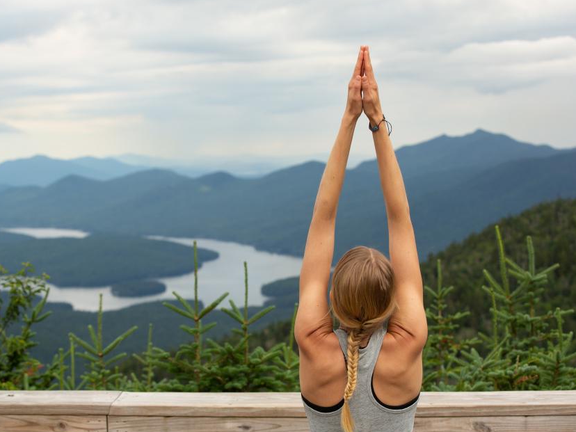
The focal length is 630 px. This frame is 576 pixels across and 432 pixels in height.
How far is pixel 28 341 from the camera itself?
4.78m

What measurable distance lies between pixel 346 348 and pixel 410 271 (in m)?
0.26

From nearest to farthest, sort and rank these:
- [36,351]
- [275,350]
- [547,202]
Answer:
[275,350] < [36,351] < [547,202]

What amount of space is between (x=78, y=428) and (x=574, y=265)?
50900 millimetres

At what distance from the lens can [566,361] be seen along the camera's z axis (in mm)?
3574

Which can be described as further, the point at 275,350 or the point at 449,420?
the point at 275,350

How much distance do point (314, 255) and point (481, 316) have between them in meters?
37.7

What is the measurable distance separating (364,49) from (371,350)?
0.85 metres

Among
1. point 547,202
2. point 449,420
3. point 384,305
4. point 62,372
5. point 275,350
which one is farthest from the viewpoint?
point 547,202

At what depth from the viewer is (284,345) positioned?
12.3ft

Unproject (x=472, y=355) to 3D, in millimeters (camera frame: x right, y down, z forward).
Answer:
(1065, 807, 3679)

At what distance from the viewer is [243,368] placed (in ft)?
11.4

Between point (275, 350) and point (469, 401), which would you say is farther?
point (275, 350)

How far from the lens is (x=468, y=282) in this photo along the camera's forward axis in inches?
1650

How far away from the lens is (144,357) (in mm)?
4542

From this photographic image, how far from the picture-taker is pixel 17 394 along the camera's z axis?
2590mm

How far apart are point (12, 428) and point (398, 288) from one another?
1742mm

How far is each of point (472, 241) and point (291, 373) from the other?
6709cm

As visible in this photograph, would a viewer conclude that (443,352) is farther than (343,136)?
Yes

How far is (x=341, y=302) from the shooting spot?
1.57m

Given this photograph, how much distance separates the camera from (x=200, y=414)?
7.91 feet

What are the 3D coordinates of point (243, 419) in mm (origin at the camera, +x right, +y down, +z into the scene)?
(-173, 783, 2432)

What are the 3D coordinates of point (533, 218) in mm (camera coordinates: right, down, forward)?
(26208, 297, 68125)
